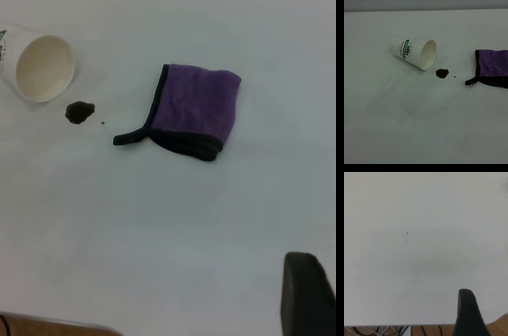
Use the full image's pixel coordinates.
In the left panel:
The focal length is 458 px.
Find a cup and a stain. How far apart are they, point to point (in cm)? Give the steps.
Cup: at (31, 65), depth ≈ 60.2 cm
Stain: at (78, 112), depth ≈ 61.2 cm
Offset across the image ≈ 8.5 cm
Depth offset = 61.2 − 60.2 = 1.0 cm
Straight-line distance = √(offset across the image² + depth offset²) = √(8.5² + 1.0²) = 8.6 cm
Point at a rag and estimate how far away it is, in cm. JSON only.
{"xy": [194, 111], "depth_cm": 57.8}
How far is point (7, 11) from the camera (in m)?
0.724
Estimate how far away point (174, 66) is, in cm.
61.4
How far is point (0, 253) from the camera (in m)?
0.518
